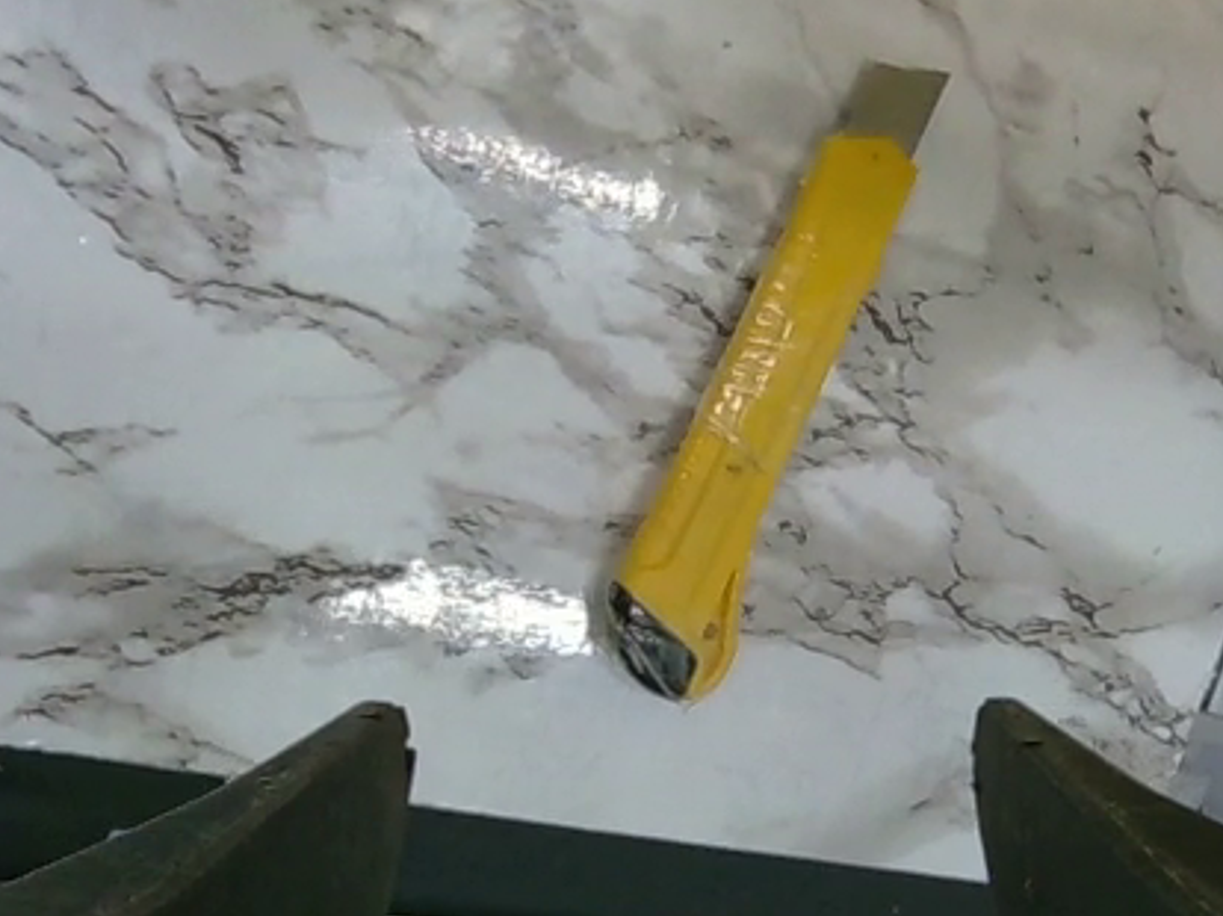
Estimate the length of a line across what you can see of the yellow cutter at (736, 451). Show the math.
Actual span ~ 14.3 cm
Edges: (649, 683), (883, 67)
Span in pixels = sqrt((883 - 649)**2 + (683 - 67)**2) = 659 px
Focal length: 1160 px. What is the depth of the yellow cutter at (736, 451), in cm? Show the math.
Depth = focal length * actual span / span in pixels = 1160 * 14.3 / 659 = 25.2 cm
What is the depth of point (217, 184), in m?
0.209
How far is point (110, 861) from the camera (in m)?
0.094
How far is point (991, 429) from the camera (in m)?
0.286
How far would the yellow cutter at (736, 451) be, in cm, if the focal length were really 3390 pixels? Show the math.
Depth = focal length * actual span / span in pixels = 3390 * 14.3 / 659 = 73.6 cm
